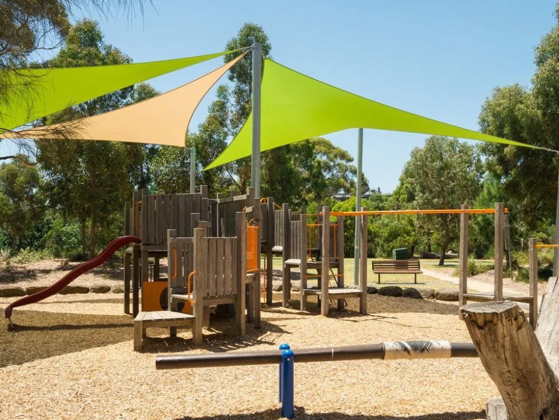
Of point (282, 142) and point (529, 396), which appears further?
point (282, 142)

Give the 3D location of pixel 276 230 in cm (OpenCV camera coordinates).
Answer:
(-7, 38, 1041)

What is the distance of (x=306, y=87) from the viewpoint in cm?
982

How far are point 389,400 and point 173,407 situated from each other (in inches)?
61.5

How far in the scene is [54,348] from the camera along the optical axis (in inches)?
245

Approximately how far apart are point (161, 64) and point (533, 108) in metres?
11.7

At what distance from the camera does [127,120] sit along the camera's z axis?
11.1 meters

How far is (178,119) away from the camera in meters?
11.6

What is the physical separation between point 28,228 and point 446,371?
1970 centimetres

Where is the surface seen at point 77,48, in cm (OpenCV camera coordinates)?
(-745, -595, 2025)

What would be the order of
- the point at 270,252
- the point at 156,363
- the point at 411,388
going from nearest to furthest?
the point at 156,363 < the point at 411,388 < the point at 270,252

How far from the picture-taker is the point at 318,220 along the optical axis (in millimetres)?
10211

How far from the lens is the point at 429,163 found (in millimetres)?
33219

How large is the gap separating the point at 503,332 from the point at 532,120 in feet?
49.0

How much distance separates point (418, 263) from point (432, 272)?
18.2 ft

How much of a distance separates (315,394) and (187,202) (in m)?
4.65

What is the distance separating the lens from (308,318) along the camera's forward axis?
826cm

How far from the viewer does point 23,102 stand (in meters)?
8.72

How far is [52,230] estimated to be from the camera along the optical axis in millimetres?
24094

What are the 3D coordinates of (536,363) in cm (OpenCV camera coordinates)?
(126, 75, 269)

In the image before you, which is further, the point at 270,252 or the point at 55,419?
the point at 270,252

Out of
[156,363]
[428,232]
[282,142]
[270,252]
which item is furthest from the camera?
[428,232]

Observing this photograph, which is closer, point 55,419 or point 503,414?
point 503,414
